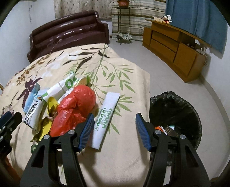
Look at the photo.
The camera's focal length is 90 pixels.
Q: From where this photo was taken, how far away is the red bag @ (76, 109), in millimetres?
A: 108 mm or so.
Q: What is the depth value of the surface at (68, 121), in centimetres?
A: 9.3 cm from the camera.
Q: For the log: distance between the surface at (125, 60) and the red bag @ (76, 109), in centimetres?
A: Estimated: 18.8 cm.
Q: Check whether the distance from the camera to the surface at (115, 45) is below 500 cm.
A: yes
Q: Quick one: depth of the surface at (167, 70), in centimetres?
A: Estimated at 118.5 cm.
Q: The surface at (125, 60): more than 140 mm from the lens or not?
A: yes
